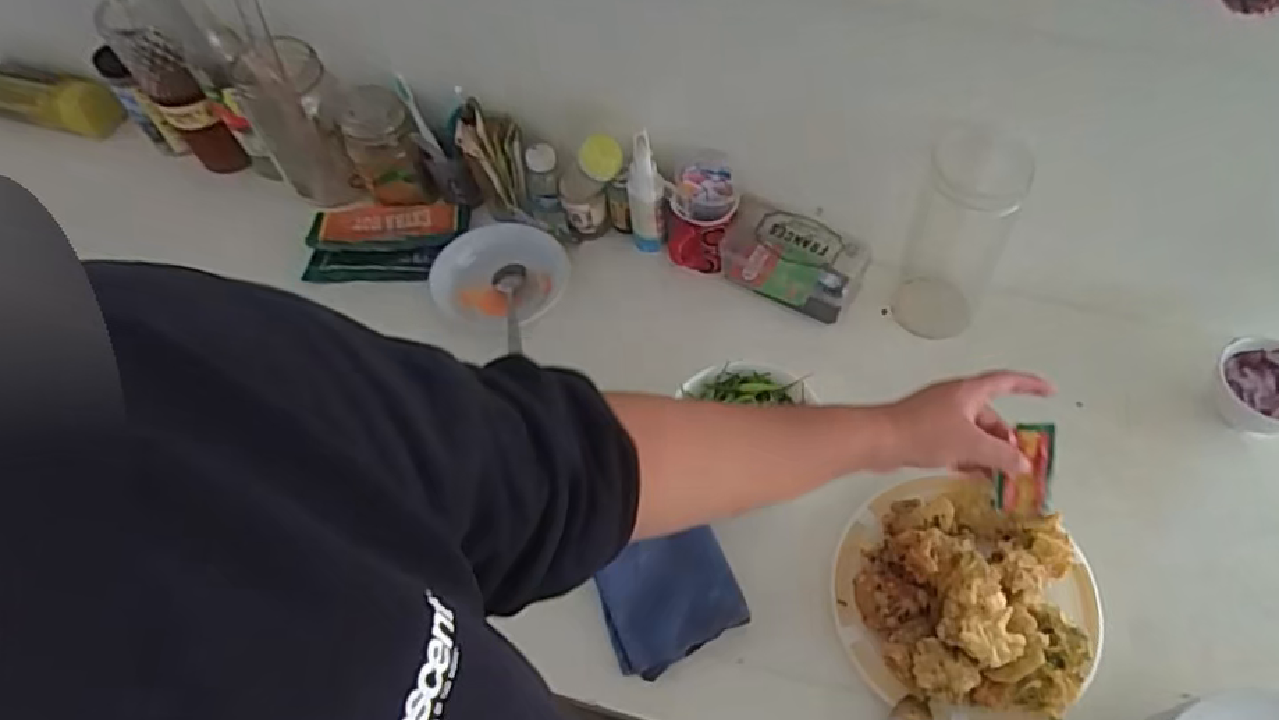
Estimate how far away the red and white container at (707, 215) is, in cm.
84.2
